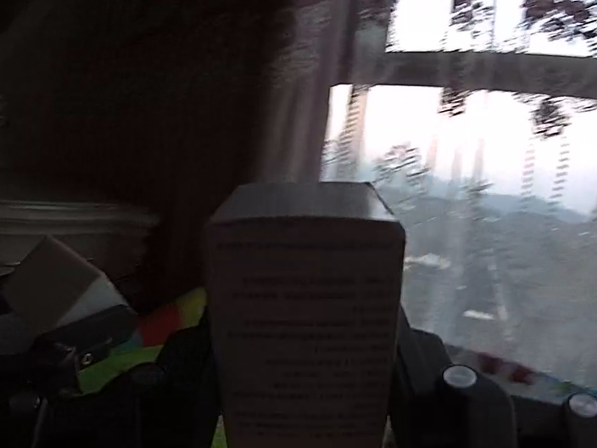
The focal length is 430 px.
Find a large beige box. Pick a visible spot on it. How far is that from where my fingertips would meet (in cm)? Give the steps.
Where the fingertips would meet: at (307, 301), depth ≈ 12.9 cm
Large beige box: at (305, 265), depth ≈ 8.0 cm
Forward = object depth − fingertip depth = 8.0 − 12.9 = -4.9 cm
Right of the fingertips ≈ -0.1 cm
Down from the fingertips ≈ -2.1 cm
Distance = √(forward² + right² + down²) = √((-4.9)² + (-0.1)² + (-2.1)²) = 5.3 cm
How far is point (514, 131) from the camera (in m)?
0.669
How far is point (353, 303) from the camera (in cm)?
8.1
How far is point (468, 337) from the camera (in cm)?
69.1
